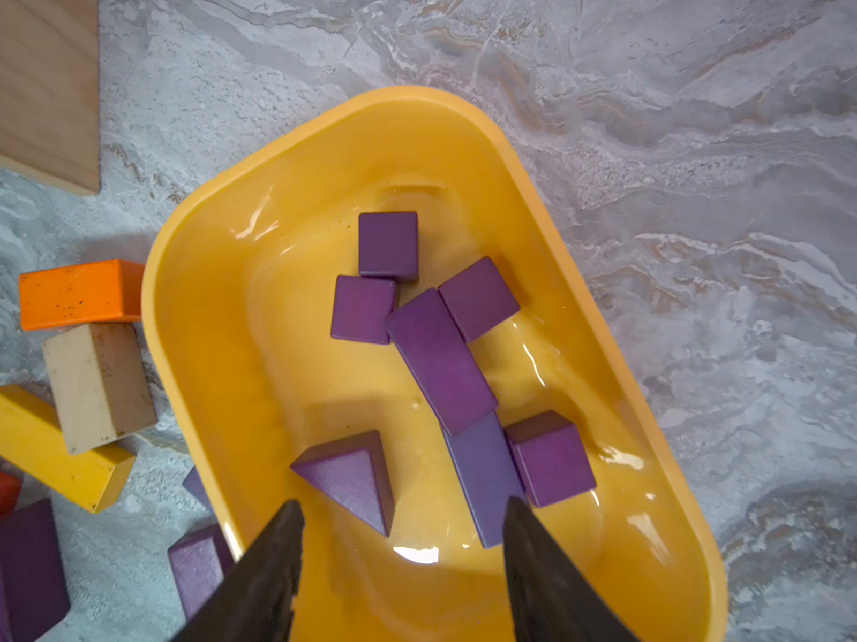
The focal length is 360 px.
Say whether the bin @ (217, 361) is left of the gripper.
yep

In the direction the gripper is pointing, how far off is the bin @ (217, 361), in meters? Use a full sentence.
Along the tool axis, the bin @ (217, 361) sits beyond the tool tip by 0.083 meters.

